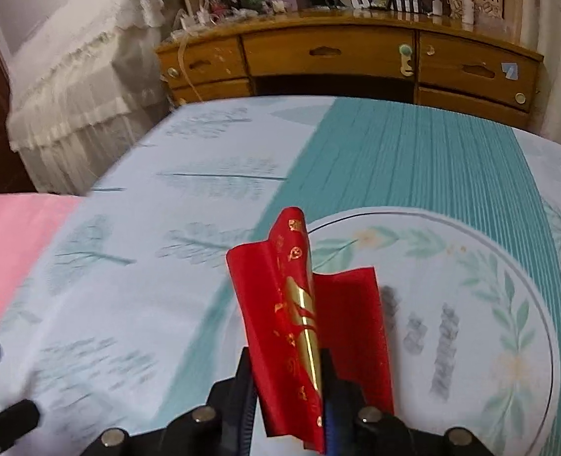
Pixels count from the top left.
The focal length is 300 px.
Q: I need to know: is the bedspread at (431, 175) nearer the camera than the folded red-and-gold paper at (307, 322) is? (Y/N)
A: N.
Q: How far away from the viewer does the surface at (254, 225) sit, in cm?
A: Around 22.3 cm.
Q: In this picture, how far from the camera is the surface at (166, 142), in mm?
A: Around 366 mm.
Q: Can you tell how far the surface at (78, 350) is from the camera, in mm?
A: Around 170 mm.
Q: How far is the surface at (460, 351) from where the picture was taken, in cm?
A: Around 13.2 cm.
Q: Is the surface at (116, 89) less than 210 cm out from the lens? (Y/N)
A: Y.
